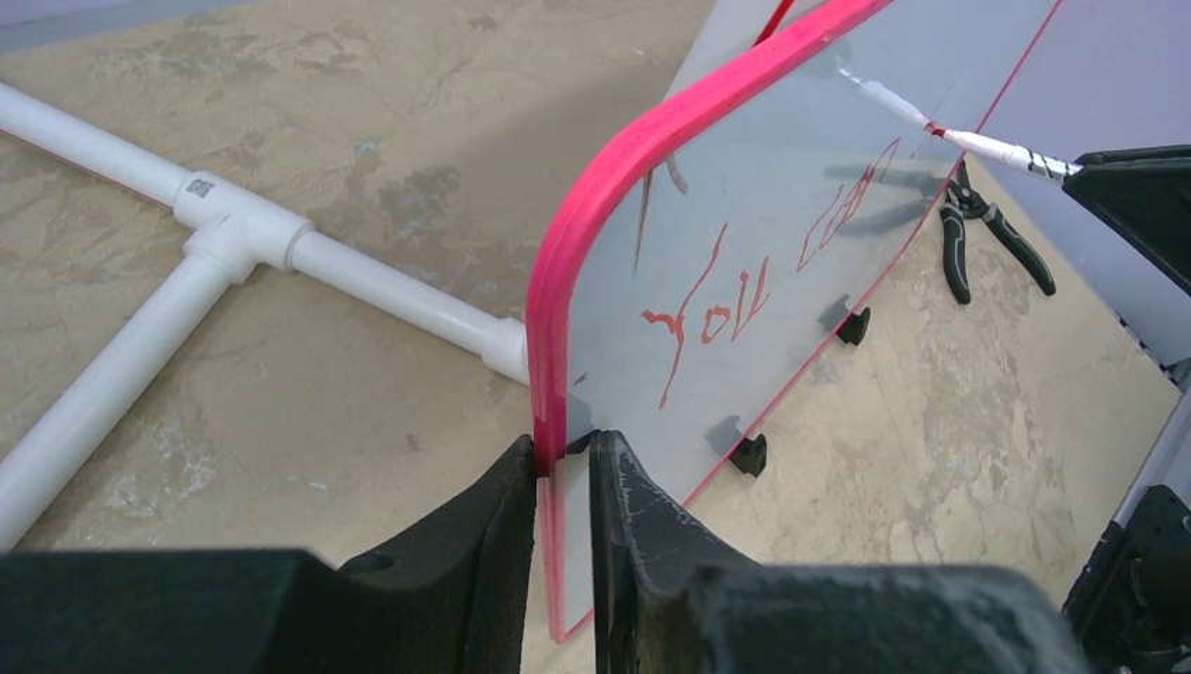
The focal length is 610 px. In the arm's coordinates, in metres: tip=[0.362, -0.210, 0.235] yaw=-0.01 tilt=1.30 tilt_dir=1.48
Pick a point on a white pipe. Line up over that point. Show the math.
White pipe: at (38, 466)
Spot straight below the gripper: (571, 441)
Gap right in the image ≈ -0.200 m
Gap up in the image ≈ 0.024 m (as if seen from straight overhead; perspective puts the point's pixel below the landing spot)
Image right, in the arm's axes = (cos(yaw), sin(yaw)) = (cos(-0.01), sin(-0.01)) = (1.000, -0.010)
Image up, in the arm's axes = (-sin(yaw), cos(yaw)) = (0.010, 1.000)
Move = gap right · image right + gap up · image up = -0.200 · (1.000, -0.010) + 0.024 · (0.010, 1.000) = (-0.200, 0.026) m
Goal = tip + move = (0.362, -0.210) + (-0.200, 0.026) = (0.162, -0.184) m
Length of the move = √((-0.200)² + 0.026²) = 0.202 m
Already lined up (within 0.02 m)? 0.202 ≥ 0.02, so no
